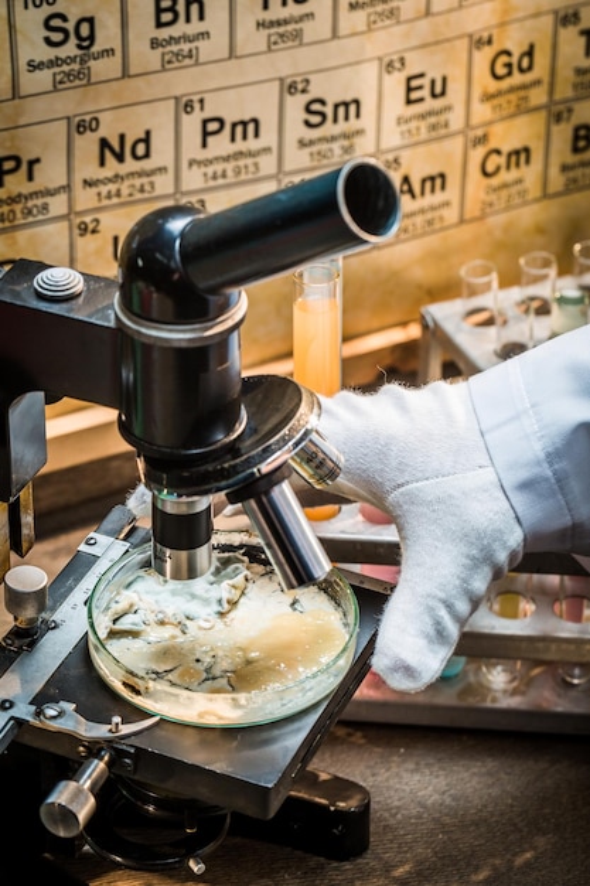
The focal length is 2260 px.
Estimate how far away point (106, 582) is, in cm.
83.4
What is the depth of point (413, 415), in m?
0.877
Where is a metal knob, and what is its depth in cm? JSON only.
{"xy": [75, 798], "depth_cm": 75.8}
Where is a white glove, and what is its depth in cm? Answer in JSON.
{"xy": [425, 513], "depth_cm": 85.5}
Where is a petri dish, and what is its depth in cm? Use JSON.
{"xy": [221, 639], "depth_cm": 81.7}
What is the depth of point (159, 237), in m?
0.691
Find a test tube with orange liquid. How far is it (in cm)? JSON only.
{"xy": [319, 338], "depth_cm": 100.0}
